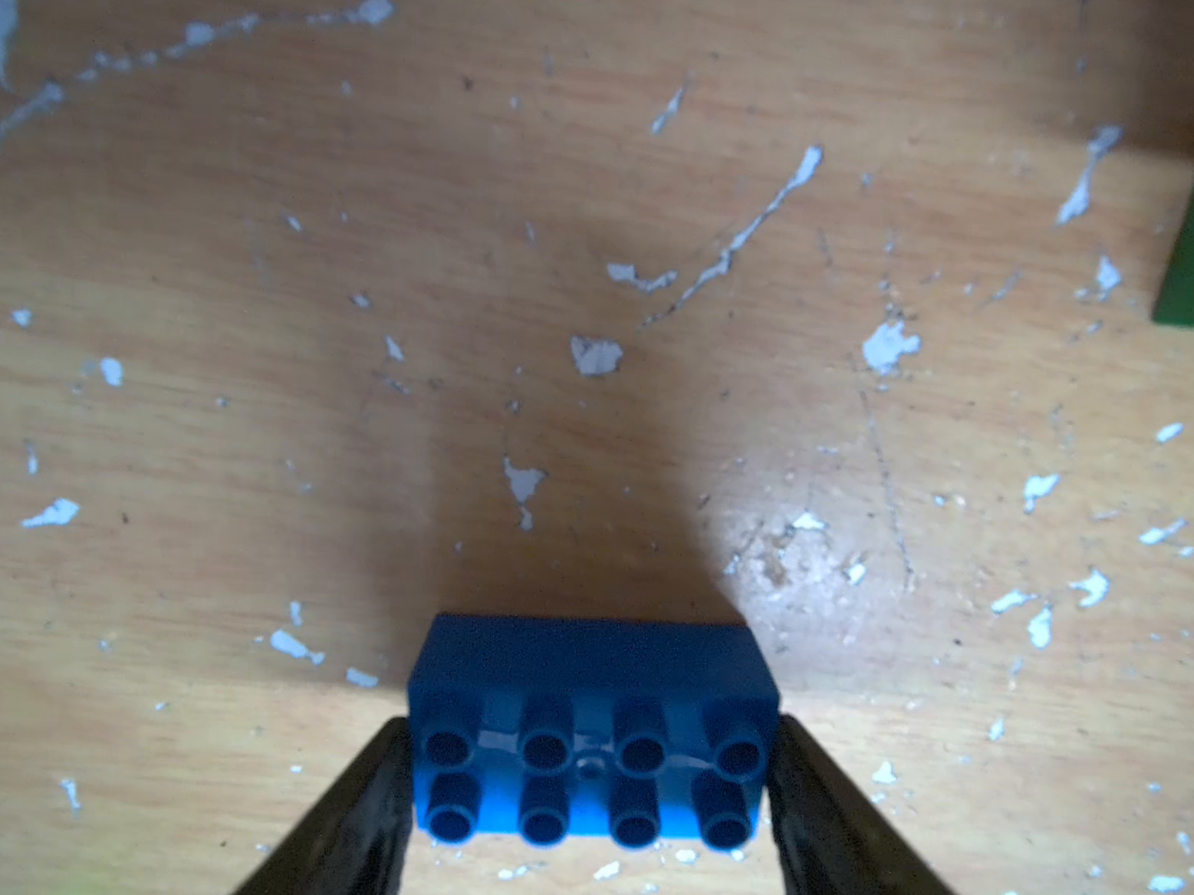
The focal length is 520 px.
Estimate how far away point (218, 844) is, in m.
0.125
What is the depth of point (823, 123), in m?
0.077
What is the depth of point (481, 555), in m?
0.100
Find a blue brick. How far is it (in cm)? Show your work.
Location: (595, 745)
Edge pixels: (410, 729), (776, 737)
Span in pixels = √((776 - 410)² + (737 - 729)²) = 366 px
Physical span ≈ 6.2 cm
Distance from the camera = focal length · physical span / span in pixels = 520 · 6.2 / 366 = 8.8 cm
